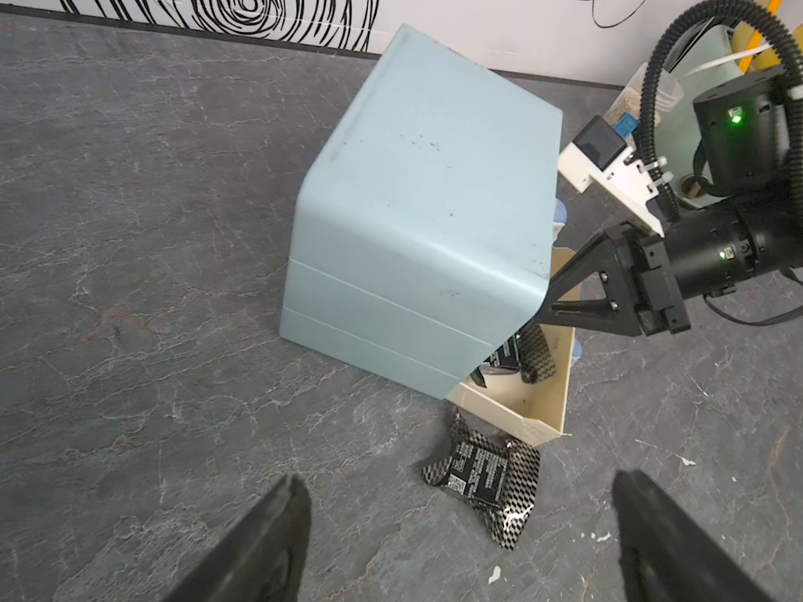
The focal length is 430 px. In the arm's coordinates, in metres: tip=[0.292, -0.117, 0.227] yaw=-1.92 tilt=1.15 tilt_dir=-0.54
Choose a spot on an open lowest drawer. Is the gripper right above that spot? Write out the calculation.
Open lowest drawer: at (521, 417)
Spot straight below the gripper: (318, 555)
Offset right in the image ~ 0.123 m
Offset up in the image ~ 0.078 m
Image right, in the arm's axes = (cos(yaw), sin(yaw)) = (cos(-1.92), sin(-1.92)) = (-0.342, -0.940)
Image up, in the arm's axes = (-sin(yaw), cos(yaw)) = (0.940, -0.342)
Move = offset right * image right + offset up * image up = 0.123 * (-0.342, -0.940) + 0.078 * (0.940, -0.342) = (0.031, -0.142) m
Target = tip + move = (0.292, -0.117) + (0.031, -0.142) = (0.323, -0.259) m
Distance to move = sqrt(0.031**2 + (-0.142)**2) = 0.145 m
Lined up (within 0.02 m)? 0.145 >= 0.02, so no
